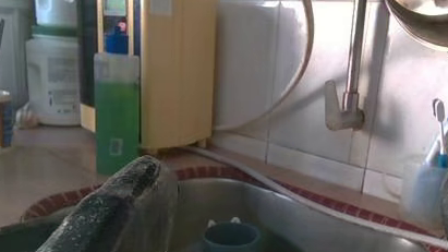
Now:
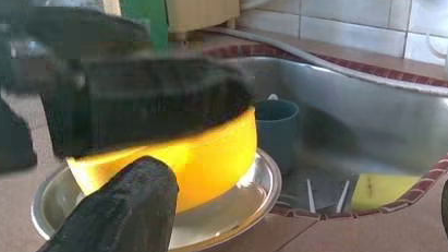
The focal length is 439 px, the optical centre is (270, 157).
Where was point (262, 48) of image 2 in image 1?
[229, 171]
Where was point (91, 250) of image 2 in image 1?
on the gripper
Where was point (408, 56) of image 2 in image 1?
[366, 191]
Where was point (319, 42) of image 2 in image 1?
[284, 168]
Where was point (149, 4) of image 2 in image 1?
[124, 125]
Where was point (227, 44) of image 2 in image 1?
[196, 164]
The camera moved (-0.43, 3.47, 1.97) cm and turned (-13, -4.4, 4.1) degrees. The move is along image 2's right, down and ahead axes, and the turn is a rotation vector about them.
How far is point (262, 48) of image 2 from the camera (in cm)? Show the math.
Same point in image 1: (229, 171)
Lens distortion: small
Corrected for the turn = (229, 171) rotated by (13, 4.4, -4.1) degrees = (260, 72)
Shift in y = 72 - 48 = 24 px
Pixels from centre = 72 - 157 = -85 px
Depth = (focal length * move down - pixels from centre * move ahead) / shift = (439 * 3.47 - (-85) * 1.97) / 24 = (1523.33 - (-167.45)) / 24 = 1690.78 / 24 = 70.4 cm
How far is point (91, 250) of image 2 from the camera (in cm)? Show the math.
Same point in image 1: it moves with the camera, so can't triangulate
Estimated depth: about 6.2 cm
